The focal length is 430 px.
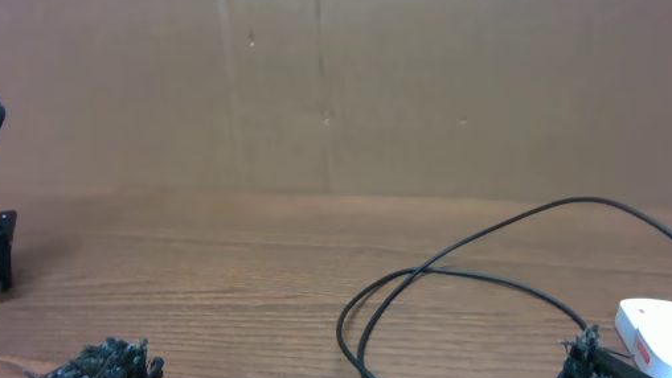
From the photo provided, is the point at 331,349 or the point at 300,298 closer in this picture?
the point at 331,349

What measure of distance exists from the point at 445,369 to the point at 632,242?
30.7 cm

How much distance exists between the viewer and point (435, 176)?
61.6 centimetres

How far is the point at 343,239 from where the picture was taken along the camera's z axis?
1.723 feet

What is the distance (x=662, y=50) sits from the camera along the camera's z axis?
49.3cm

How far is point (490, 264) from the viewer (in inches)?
17.70

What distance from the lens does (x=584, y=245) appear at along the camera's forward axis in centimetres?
47.3

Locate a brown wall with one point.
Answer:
(361, 77)

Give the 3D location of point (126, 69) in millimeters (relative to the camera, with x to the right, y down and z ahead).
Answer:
(-317, -181, 673)

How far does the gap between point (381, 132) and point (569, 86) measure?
0.249 meters

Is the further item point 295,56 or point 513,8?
point 295,56

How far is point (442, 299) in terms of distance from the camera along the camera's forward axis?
40.3 centimetres

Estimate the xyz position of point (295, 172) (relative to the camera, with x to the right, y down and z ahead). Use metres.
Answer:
(-0.061, -0.025, 0.667)

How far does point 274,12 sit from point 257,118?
14.9 centimetres

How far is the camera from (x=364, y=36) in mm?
572

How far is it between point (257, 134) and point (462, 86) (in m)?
0.305

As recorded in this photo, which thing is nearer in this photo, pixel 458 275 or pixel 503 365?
pixel 503 365

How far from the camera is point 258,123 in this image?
653mm
